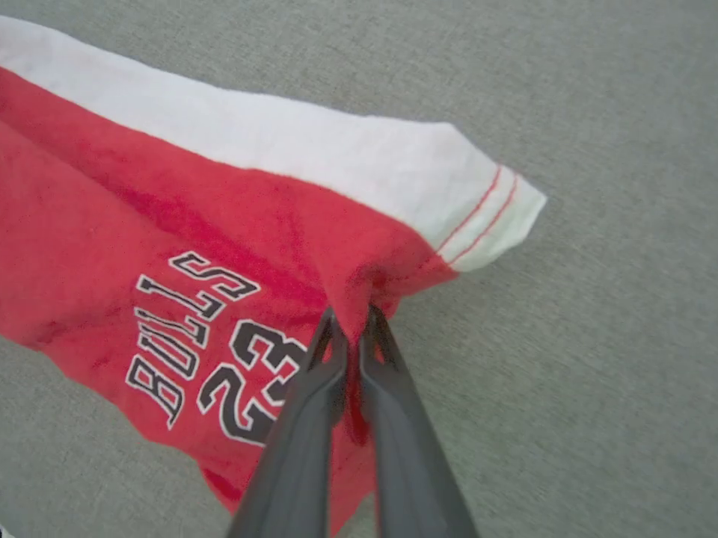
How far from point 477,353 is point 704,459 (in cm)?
9.1

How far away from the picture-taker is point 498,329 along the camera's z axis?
0.145 metres

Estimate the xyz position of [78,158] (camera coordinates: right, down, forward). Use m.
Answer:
(-0.127, -0.050, 0.162)

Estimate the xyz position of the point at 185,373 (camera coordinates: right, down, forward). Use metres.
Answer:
(-0.067, 0.040, 0.140)

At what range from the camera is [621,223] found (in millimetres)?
150

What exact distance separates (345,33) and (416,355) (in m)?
0.156

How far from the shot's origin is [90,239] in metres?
0.147

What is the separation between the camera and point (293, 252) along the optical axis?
0.141 meters

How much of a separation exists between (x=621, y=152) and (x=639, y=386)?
0.318 ft

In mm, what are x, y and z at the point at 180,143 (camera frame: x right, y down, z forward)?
(-79, -55, 161)

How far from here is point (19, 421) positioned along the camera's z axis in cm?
16.3

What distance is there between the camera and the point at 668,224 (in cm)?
14.9

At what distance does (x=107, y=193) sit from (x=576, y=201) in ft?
0.644

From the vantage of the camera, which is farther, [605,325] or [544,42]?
[544,42]

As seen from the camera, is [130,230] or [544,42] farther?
[544,42]

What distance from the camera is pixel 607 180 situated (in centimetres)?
15.5

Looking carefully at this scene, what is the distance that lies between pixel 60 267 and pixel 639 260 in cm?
23.6

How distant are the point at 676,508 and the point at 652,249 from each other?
97 mm

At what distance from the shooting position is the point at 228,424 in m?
0.129

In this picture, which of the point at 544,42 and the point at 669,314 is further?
the point at 544,42

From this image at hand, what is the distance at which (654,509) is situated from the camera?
0.429 feet
